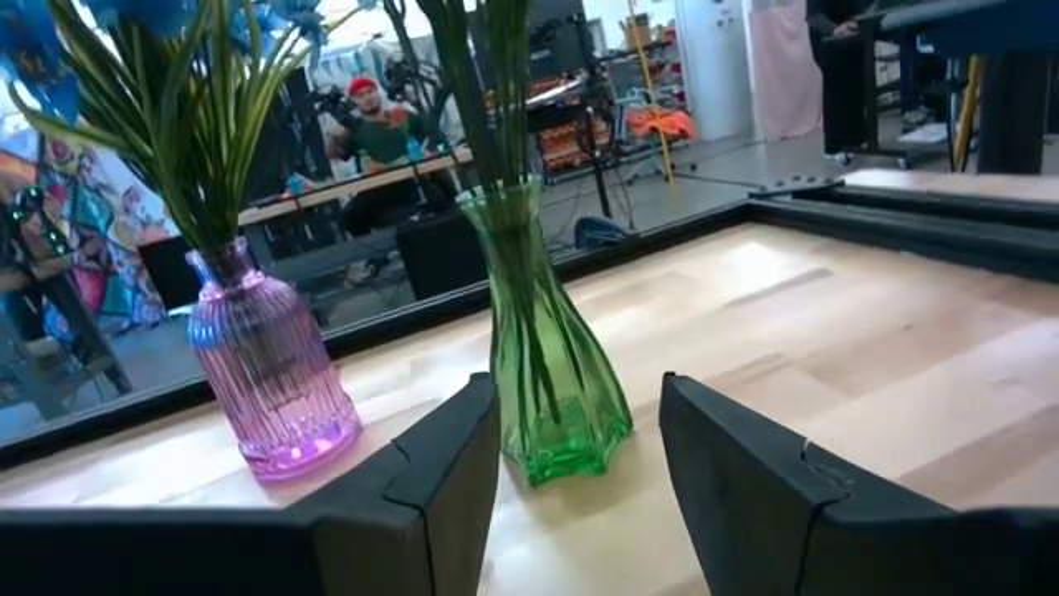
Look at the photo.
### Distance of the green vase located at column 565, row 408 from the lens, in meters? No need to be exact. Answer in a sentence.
The depth of the green vase located at column 565, row 408 is 0.24 meters.

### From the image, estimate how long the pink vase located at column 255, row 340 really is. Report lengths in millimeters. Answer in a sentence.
The longest side of the pink vase located at column 255, row 340 is approximately 125 millimeters.

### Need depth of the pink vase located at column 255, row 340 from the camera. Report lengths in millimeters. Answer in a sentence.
The camera is separated from the pink vase located at column 255, row 340 by 273 millimeters.

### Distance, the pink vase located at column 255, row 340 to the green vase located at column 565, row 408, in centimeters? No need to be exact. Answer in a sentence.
As the crow flies, the pink vase located at column 255, row 340 to the green vase located at column 565, row 408 is 16 centimeters.

